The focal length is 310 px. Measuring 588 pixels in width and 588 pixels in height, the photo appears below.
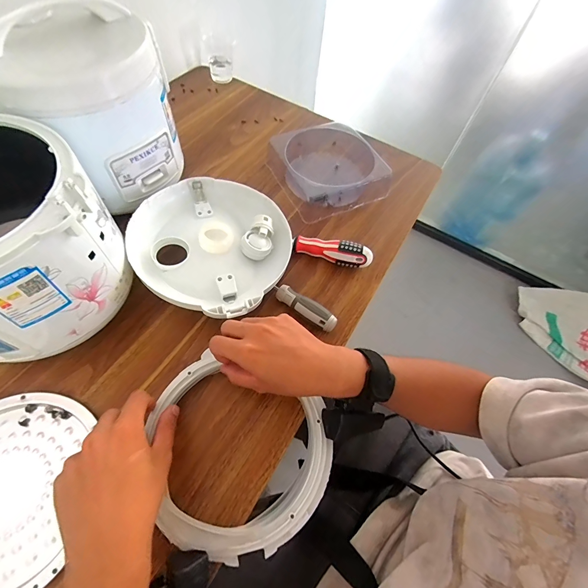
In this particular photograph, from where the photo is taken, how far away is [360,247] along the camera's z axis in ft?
1.442

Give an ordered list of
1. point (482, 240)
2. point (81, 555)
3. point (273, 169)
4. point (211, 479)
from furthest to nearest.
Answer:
point (482, 240) > point (273, 169) > point (211, 479) > point (81, 555)

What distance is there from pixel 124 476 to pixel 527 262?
163.0 cm

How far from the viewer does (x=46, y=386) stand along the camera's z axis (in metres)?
0.347

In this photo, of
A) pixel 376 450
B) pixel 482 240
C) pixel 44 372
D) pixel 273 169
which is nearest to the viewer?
pixel 44 372

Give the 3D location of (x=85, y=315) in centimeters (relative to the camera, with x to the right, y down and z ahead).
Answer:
(-22.0, 2.3, 32.5)

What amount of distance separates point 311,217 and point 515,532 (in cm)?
44.1

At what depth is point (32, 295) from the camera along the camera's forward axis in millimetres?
265

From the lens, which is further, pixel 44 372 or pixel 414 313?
pixel 414 313

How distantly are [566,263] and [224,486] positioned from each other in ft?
5.067

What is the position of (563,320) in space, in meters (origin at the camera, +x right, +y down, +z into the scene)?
(1.104, 0.109, 1.264)

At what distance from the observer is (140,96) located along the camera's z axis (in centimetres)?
38.3

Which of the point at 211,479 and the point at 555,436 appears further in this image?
the point at 211,479

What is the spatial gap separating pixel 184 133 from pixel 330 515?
27.73 inches

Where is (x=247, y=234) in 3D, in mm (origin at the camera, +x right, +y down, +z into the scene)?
(-63, -81, 422)

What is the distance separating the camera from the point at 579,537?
0.695 feet

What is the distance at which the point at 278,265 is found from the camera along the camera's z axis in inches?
16.26

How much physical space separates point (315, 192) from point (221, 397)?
36.5 cm

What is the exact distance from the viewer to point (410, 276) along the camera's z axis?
146.6 centimetres

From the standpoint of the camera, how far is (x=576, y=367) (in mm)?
1212

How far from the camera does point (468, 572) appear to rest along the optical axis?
0.903 ft

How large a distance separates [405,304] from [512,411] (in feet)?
4.038
